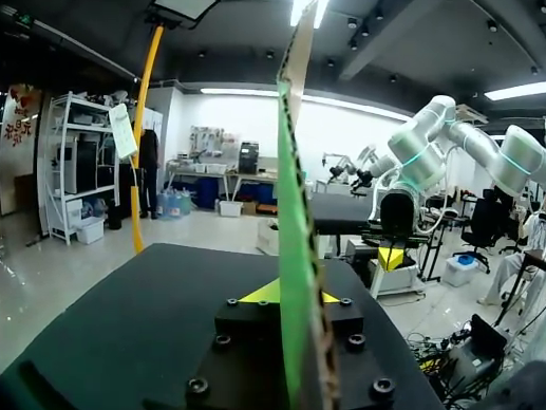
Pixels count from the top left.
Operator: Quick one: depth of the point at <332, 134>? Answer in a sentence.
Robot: The range from the camera to the point at <332, 134> is 455.1 centimeters.
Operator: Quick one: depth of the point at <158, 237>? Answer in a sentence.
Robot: The range from the camera to the point at <158, 237> is 267.8 centimeters.
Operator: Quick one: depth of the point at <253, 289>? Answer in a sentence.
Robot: The range from the camera to the point at <253, 289> is 51.2 centimeters.
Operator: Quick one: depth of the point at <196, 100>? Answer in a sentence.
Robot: The range from the camera to the point at <196, 100> is 455.3 centimeters.
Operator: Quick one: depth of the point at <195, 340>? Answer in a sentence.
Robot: The range from the camera to the point at <195, 340> is 31.8 centimeters.
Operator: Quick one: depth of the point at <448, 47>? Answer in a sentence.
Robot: The range from the camera to the point at <448, 47> is 199.3 centimeters.
